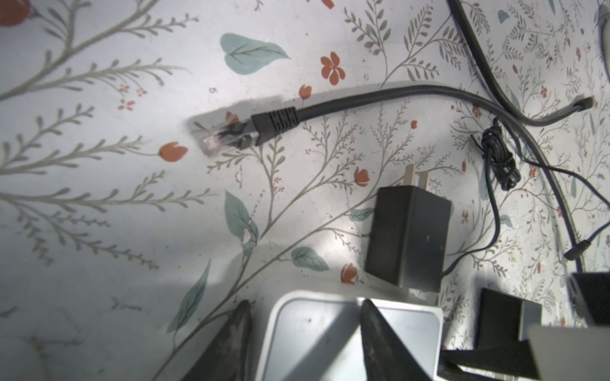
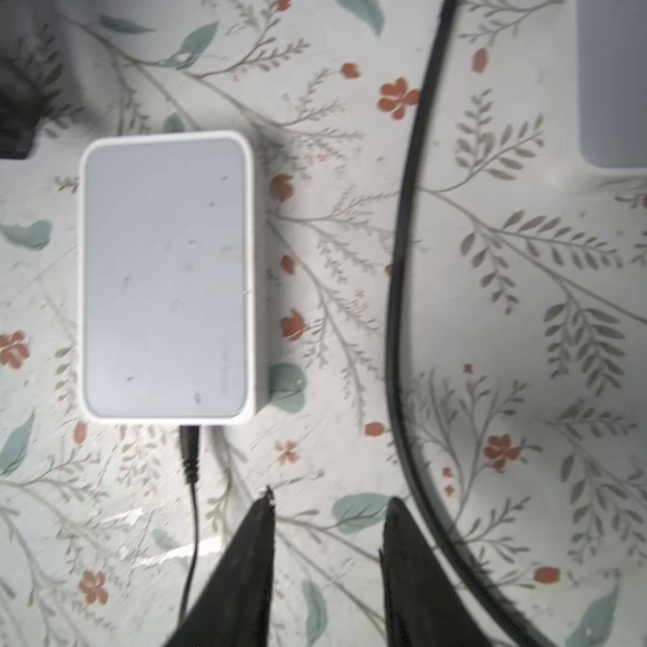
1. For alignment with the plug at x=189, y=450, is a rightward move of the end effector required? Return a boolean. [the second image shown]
False
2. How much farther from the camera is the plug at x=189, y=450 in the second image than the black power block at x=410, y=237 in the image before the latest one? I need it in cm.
4.1
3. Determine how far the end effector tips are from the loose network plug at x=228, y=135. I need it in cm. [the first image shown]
7.8
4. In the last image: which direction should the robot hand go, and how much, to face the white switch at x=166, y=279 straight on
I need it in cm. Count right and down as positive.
-6.0, -3.1
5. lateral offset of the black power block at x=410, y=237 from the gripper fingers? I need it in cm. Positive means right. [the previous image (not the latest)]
5.5
